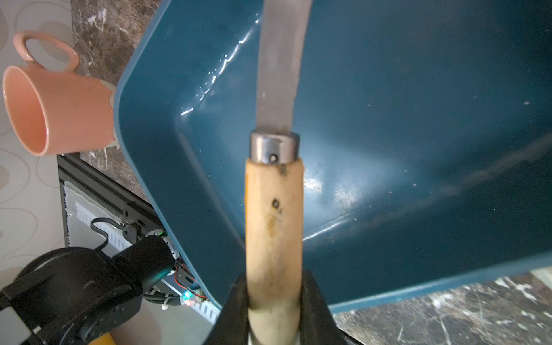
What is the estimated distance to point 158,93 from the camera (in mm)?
204

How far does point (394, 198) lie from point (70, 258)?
34.4 centimetres

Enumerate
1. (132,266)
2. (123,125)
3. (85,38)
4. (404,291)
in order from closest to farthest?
1. (404,291)
2. (123,125)
3. (132,266)
4. (85,38)

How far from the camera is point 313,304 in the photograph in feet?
0.232

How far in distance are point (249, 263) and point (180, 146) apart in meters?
0.210

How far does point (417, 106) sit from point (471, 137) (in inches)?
1.73

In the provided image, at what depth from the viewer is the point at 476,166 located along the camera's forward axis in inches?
5.78

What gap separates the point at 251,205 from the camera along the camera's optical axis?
68 millimetres

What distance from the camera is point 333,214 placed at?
0.651 feet

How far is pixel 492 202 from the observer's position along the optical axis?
132mm

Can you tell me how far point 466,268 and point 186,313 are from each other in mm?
389

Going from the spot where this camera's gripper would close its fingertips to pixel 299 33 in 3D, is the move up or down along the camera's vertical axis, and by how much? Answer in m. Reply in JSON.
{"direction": "up", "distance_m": 0.091}

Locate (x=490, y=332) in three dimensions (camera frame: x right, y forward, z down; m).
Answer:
(0.192, 0.172, 0.134)

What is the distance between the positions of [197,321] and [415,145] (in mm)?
395

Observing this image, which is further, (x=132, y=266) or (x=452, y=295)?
(x=132, y=266)

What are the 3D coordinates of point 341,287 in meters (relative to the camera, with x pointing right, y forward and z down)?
(0.052, 0.154, 0.086)

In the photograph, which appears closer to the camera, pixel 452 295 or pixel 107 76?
pixel 452 295

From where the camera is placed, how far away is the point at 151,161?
0.212 meters

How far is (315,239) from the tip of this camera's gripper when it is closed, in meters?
0.123

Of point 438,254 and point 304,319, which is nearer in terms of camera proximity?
point 304,319

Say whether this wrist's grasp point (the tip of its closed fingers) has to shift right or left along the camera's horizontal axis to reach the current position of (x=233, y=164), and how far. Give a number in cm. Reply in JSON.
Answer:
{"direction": "left", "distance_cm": 5.1}

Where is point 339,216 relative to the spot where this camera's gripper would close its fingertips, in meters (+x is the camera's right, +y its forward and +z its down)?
(0.065, 0.102, -0.007)

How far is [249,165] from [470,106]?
0.175m

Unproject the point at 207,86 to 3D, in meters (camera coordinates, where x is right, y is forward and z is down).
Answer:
(-0.076, 0.216, -0.089)

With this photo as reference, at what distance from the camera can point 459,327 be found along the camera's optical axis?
180mm

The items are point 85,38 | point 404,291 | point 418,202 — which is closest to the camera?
point 404,291

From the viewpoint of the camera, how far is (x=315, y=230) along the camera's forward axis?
0.210 m
